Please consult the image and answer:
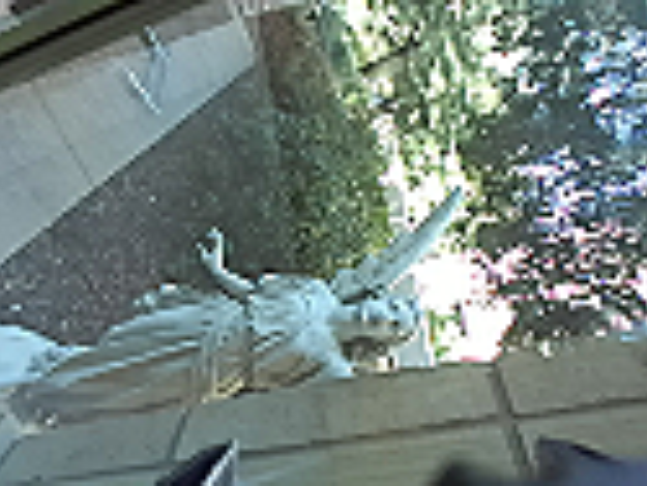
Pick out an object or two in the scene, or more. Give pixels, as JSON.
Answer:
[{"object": "foliage", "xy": [577, 193]}]

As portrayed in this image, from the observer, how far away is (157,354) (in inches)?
36.97

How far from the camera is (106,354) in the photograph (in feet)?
3.11

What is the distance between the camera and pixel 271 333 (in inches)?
35.19

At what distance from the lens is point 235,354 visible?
91.5 centimetres

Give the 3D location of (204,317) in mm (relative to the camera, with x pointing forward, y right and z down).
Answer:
(925, -235, 149)

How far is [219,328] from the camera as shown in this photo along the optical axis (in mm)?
919

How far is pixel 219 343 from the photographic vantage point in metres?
0.92

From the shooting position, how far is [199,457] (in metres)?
0.13

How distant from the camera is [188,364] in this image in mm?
932
